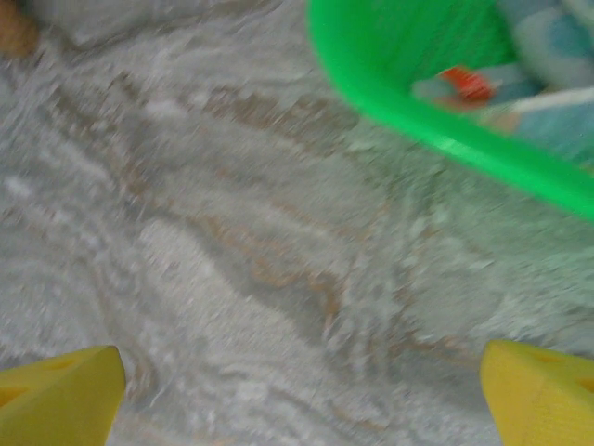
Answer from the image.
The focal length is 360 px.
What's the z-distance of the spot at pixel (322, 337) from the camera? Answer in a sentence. The spot at pixel (322, 337) sits 0.248m from the camera.
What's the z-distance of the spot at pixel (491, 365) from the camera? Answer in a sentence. The spot at pixel (491, 365) sits 0.090m from the camera.
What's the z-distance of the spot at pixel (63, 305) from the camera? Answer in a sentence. The spot at pixel (63, 305) sits 0.298m from the camera.
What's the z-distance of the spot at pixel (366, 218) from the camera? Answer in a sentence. The spot at pixel (366, 218) sits 0.250m from the camera.
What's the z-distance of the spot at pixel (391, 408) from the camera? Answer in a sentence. The spot at pixel (391, 408) sits 0.233m from the camera.
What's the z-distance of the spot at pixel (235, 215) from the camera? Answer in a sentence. The spot at pixel (235, 215) sits 0.272m from the camera.
